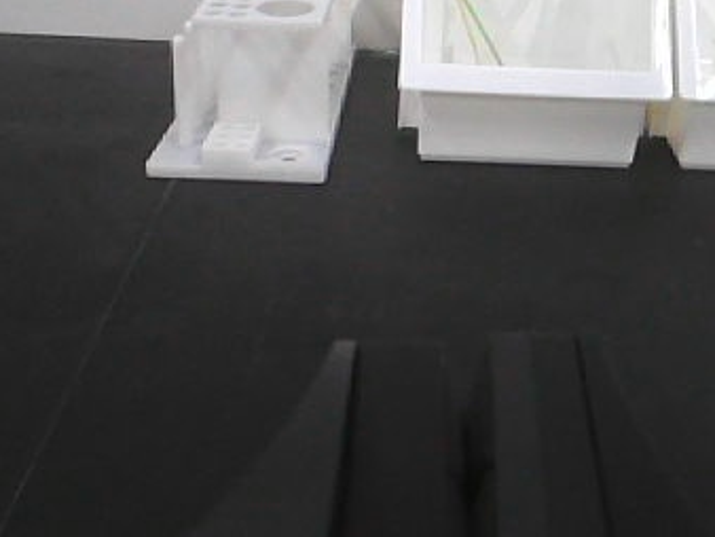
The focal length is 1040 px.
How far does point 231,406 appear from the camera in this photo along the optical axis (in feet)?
1.391

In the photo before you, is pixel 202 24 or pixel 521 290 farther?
pixel 202 24

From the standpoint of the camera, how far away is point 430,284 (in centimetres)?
50.3

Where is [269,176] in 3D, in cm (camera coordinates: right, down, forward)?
(-5.0, -5.3, 60.0)

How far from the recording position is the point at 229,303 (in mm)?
490

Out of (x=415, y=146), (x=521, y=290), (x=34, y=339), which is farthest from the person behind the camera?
(x=415, y=146)

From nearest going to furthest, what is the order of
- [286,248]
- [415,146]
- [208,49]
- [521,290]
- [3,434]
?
[3,434], [521,290], [286,248], [208,49], [415,146]

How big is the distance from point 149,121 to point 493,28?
0.227 m

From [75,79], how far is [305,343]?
1.197ft

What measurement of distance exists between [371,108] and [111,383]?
31.9 cm

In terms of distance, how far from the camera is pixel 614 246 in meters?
0.535

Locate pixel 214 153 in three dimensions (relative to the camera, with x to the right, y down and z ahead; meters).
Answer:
(-0.081, -0.066, 0.598)

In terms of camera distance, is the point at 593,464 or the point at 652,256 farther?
the point at 652,256

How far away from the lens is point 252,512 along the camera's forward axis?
86mm

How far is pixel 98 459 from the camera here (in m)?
0.399

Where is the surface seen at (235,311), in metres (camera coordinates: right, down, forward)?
(-0.054, 0.019, 0.482)

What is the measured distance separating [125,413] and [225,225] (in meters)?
0.154

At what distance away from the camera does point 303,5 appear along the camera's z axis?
57.9cm

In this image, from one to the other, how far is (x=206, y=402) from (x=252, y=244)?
126 mm

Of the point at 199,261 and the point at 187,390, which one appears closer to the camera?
the point at 187,390

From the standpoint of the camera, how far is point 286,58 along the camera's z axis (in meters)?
0.600

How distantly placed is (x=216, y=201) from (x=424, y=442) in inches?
19.33

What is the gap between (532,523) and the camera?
0.084 metres
